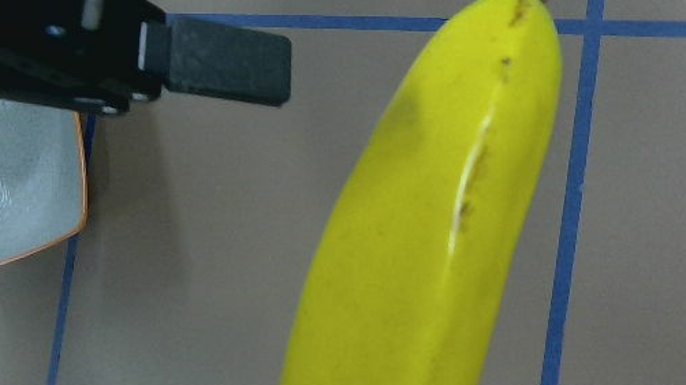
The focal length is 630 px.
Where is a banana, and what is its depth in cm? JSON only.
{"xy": [398, 310], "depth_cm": 12.1}
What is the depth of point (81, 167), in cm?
49.2
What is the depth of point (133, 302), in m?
0.53
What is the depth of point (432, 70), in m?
0.14
